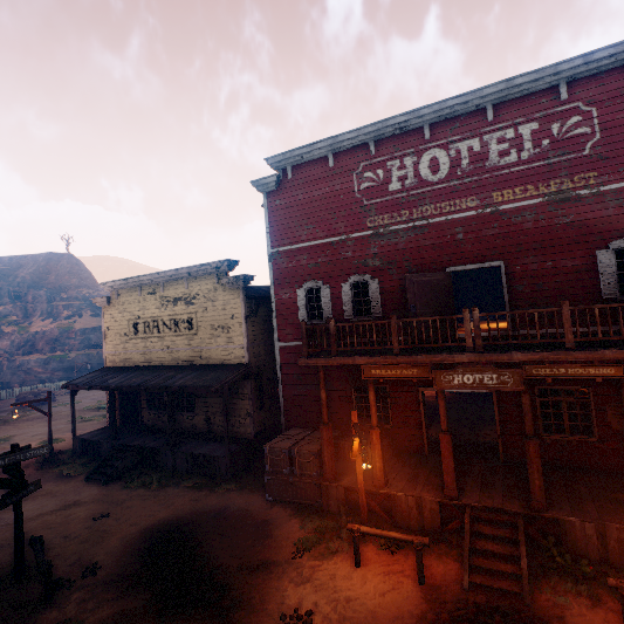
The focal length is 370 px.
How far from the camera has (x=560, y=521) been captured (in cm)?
905

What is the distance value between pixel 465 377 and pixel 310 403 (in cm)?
728

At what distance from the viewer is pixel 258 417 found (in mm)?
16955

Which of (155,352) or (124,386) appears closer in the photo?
(124,386)

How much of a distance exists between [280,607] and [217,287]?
12.2 m

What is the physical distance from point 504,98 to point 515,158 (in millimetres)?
1958

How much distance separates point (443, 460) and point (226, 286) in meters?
11.0

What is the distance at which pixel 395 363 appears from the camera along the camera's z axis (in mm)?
10339

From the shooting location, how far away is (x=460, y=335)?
12.6 m

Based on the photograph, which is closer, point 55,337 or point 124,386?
point 124,386

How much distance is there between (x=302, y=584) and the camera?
9.02 meters

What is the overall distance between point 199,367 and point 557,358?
46.1 ft

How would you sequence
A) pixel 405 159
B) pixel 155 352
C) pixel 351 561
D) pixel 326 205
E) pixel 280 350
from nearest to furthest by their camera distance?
pixel 351 561
pixel 405 159
pixel 326 205
pixel 280 350
pixel 155 352

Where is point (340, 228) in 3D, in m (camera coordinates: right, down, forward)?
(1.10, -3.28, 14.47)

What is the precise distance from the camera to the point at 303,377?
1545 centimetres

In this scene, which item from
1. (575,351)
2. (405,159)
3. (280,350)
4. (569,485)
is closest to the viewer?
(575,351)

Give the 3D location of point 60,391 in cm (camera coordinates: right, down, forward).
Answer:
(-2637, 824, 3970)

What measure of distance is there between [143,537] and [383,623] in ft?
24.5

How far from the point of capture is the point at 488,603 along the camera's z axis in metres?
8.00

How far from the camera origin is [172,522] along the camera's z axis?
12.2 metres

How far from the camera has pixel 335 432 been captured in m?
14.0

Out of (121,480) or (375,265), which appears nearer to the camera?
(375,265)

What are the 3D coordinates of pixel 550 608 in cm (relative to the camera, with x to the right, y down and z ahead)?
(469, 579, 775)
